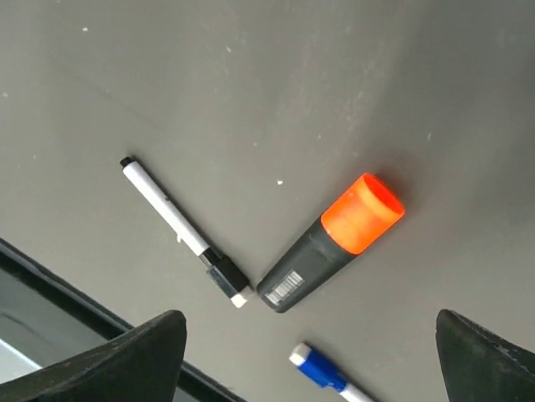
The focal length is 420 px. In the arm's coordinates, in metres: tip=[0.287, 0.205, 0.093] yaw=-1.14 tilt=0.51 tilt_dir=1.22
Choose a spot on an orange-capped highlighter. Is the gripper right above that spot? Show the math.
Orange-capped highlighter: pixel (367, 209)
Where the gripper would land: (360, 243)
Error right in the picture ≈ 0.003 m
Error up in the picture ≈ 0.018 m
Picture right, in the arm's axes = (cos(yaw), sin(yaw)) = (cos(-1.14), sin(-1.14)) = (0.418, -0.909)
Picture up, in the arm's axes = (-sin(yaw), cos(yaw)) = (0.909, 0.418)
Move = error right × picture right + error up × picture up = 0.003 × (0.418, -0.909) + 0.018 × (0.909, 0.418) = (0.018, 0.005) m
Goal = tip + move = (0.287, 0.205) + (0.018, 0.005) = (0.305, 0.210) m
Distance to move = √(0.018² + 0.005²) = 0.019 m
Lined up (within 0.02 m)? 0.019 < 0.02, so yes
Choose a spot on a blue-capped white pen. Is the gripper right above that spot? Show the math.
Blue-capped white pen: pixel (310, 361)
Where the gripper would land: (360, 243)
Error right in the picture ≈ -0.030 m
Error up in the picture ≈ -0.097 m
Picture right, in the arm's axes = (cos(yaw), sin(yaw)) = (cos(-1.14), sin(-1.14)) = (0.418, -0.909)
Picture up, in the arm's axes = (-sin(yaw), cos(yaw)) = (0.909, 0.418)
Move = error right × picture right + error up × picture up = -0.030 × (0.418, -0.909) + (-0.097) × (0.909, 0.418) = (-0.101, -0.013) m
Goal = tip + move = (0.287, 0.205) + (-0.101, -0.013) = (0.186, 0.192) m
Distance to move = √((-0.101)² + (-0.013)²) = 0.102 m
Lined up (within 0.02 m)? 0.102 ≥ 0.02, so no
